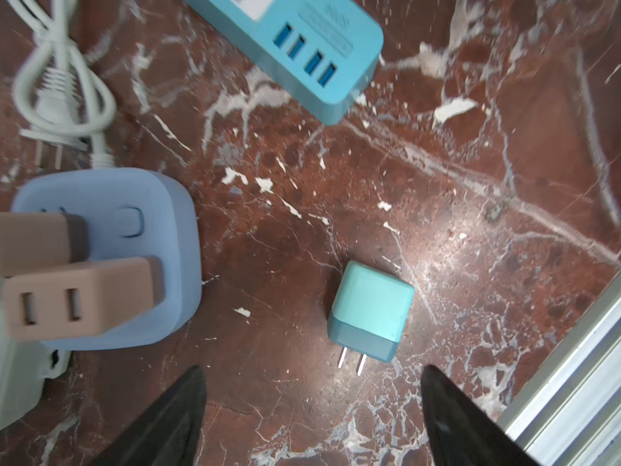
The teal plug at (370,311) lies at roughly fifteen centimetres from the camera.
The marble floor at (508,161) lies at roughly seventeen centimetres from the camera.
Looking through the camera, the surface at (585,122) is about seventeen centimetres away.
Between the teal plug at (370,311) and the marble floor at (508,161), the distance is thirteen centimetres.
